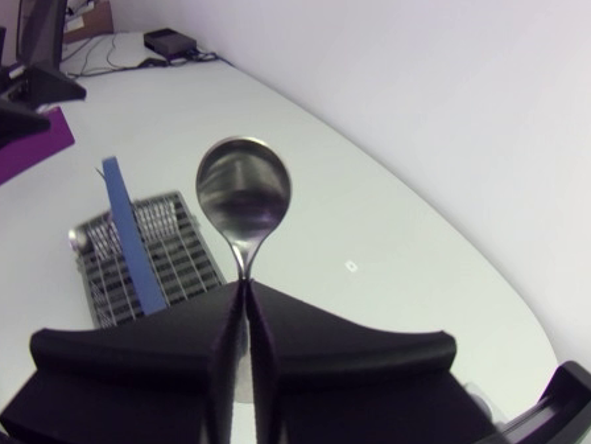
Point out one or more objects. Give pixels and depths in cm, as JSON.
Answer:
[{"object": "basket", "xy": [135, 245], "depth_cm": 19.8}]

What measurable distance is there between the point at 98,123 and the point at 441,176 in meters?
0.81

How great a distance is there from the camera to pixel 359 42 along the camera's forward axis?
55.3 cm

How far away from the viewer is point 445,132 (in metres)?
0.53

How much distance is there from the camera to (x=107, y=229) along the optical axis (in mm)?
305

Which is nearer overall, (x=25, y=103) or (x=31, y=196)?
(x=25, y=103)

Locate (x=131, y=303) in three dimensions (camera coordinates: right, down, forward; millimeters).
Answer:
(-163, 85, 263)

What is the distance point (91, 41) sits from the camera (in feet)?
3.18

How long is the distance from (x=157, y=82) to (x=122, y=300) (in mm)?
732

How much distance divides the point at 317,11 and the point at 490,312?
732 millimetres

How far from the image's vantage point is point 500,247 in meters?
0.53

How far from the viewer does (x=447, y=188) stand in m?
0.58

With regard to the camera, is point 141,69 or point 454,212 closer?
point 454,212

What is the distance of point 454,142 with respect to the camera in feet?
1.72

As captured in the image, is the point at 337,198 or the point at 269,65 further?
the point at 269,65

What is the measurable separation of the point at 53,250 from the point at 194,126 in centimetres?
41.5

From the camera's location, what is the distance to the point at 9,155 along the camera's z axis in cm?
48.1

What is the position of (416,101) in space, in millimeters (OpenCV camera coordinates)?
(253, -238, 542)
